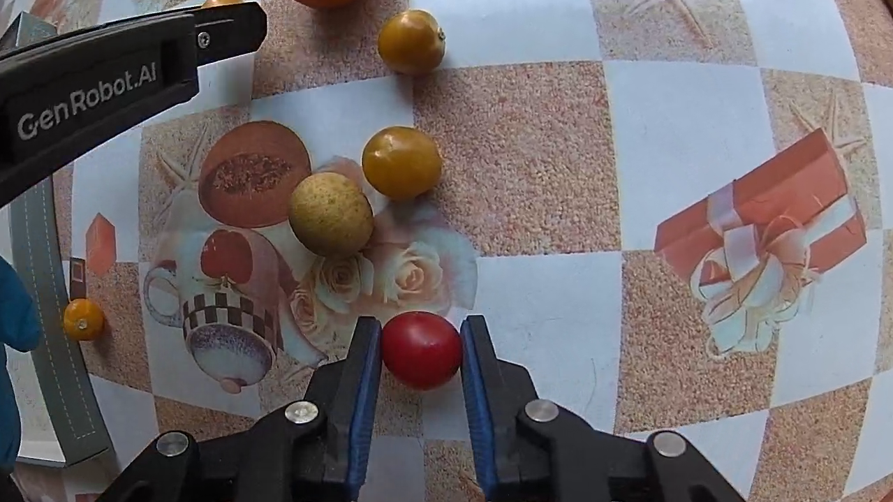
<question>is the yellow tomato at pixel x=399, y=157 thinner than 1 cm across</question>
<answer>nope</answer>
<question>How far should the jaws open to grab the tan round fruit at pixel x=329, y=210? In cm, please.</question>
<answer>2.6 cm</answer>
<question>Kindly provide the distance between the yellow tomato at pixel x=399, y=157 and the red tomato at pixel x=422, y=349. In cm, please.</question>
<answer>5.5 cm</answer>
